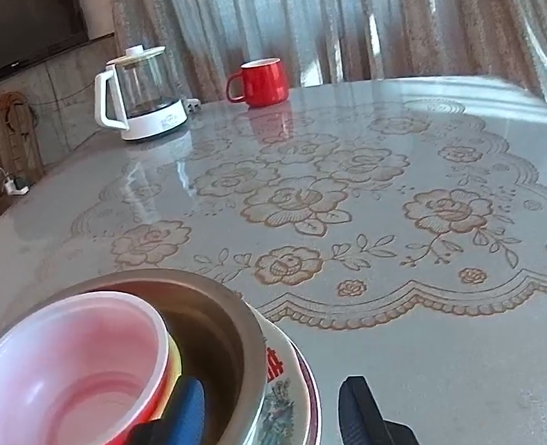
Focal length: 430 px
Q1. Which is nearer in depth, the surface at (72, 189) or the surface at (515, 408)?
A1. the surface at (515, 408)

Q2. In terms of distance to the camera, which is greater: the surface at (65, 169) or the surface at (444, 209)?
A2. the surface at (65, 169)

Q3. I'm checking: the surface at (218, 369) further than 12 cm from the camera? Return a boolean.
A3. true

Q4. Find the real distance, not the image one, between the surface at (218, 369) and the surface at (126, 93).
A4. about 67.1 cm

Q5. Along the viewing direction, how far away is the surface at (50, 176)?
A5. about 73.0 cm

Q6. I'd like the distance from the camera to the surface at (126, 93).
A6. about 73.7 cm

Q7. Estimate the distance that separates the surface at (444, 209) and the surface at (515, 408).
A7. about 22.8 cm

